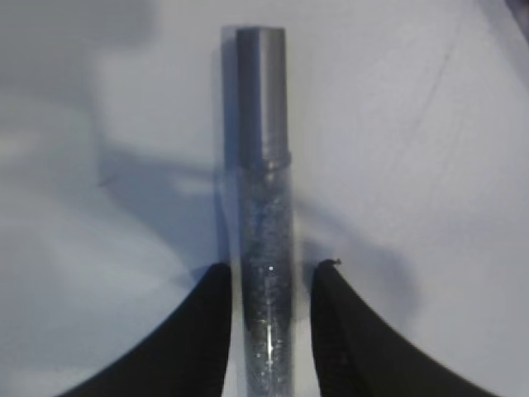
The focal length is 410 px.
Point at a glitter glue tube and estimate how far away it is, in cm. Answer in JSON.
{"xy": [265, 203], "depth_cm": 10.5}
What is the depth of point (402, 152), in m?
0.110
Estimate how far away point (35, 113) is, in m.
0.101
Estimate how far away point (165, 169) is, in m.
0.107
